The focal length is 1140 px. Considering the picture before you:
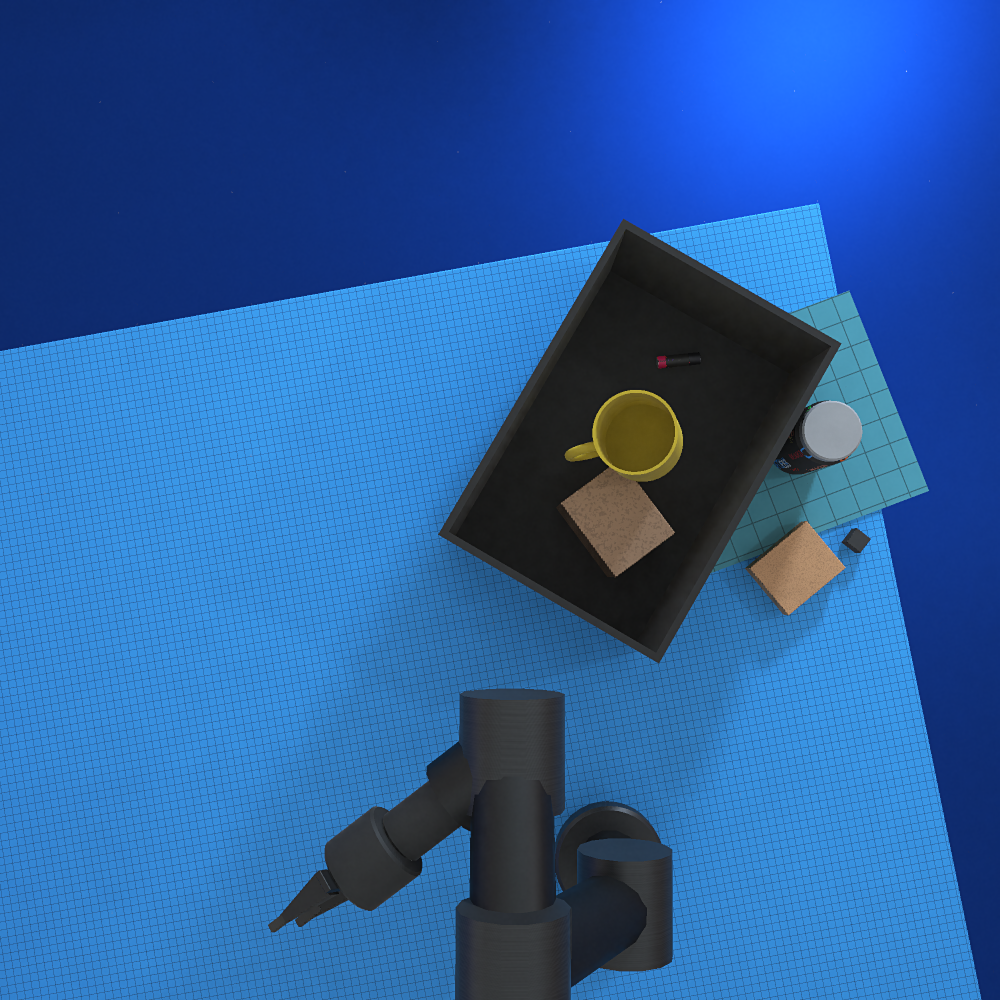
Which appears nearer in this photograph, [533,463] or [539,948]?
[539,948]

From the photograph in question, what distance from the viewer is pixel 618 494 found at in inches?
48.69

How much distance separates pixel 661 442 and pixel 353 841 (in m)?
0.519

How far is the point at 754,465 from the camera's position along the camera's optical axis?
1.222 m

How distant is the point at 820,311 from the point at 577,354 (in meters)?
0.293

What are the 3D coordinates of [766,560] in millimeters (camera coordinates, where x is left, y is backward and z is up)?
(-305, -1309, -69)

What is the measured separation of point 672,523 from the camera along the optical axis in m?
1.334

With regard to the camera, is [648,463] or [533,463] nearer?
[648,463]

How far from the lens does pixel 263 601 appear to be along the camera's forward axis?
1333 millimetres

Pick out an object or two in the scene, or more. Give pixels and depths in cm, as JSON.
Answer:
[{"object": "jar", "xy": [820, 438], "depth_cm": 119.1}]

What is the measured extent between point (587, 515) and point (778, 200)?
1.005 meters

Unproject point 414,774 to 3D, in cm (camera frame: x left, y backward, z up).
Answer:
(9.9, -132.2, -31.8)

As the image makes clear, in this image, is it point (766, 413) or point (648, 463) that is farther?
point (766, 413)

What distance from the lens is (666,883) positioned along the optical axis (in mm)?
1104

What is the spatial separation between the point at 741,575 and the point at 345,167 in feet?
3.563

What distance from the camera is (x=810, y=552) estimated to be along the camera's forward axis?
130.9cm

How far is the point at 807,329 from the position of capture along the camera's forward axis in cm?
117.9

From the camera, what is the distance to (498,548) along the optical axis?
1332 millimetres
